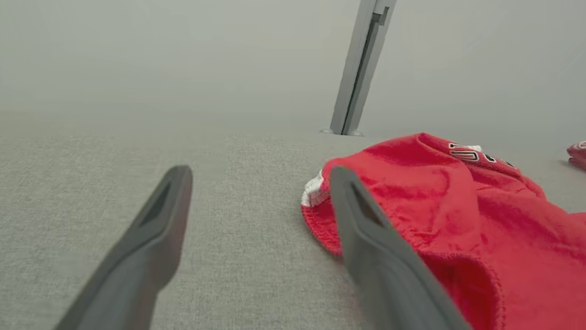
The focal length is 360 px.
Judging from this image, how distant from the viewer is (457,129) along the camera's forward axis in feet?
2.810

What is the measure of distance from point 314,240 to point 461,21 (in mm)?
642

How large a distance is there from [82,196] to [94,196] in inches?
0.40

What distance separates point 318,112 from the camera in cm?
79.2

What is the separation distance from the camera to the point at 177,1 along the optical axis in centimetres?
64.3

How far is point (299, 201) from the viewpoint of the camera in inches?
12.95

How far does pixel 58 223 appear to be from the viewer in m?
0.262

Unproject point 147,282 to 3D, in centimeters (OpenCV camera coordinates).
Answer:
(-2.9, 2.3, 7.1)

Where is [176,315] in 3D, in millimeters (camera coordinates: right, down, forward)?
(-69, 90, 215)

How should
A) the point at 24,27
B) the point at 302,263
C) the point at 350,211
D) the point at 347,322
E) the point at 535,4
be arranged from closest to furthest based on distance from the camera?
the point at 350,211 < the point at 347,322 < the point at 302,263 < the point at 24,27 < the point at 535,4

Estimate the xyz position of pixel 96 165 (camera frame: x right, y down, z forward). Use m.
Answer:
(-0.189, 0.000, 0.335)

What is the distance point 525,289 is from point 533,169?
0.914 feet

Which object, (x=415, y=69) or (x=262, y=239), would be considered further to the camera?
(x=415, y=69)

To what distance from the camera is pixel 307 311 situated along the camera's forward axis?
9.19 inches

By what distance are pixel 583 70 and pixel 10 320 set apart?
105.3 cm

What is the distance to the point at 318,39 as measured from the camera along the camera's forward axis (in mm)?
708

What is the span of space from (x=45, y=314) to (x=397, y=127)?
2.486 feet

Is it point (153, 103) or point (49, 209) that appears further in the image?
point (153, 103)

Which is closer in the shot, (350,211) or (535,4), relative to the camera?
(350,211)

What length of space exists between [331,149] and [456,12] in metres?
0.479

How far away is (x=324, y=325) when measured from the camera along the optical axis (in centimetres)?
22.8

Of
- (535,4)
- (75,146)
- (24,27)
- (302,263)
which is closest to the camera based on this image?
(302,263)

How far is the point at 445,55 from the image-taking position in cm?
75.9
